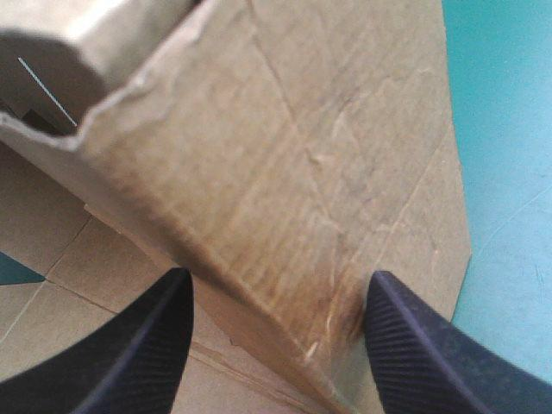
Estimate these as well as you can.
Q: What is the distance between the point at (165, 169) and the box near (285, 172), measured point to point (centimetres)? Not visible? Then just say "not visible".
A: 2.8 cm
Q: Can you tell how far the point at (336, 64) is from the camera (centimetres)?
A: 9.3 cm
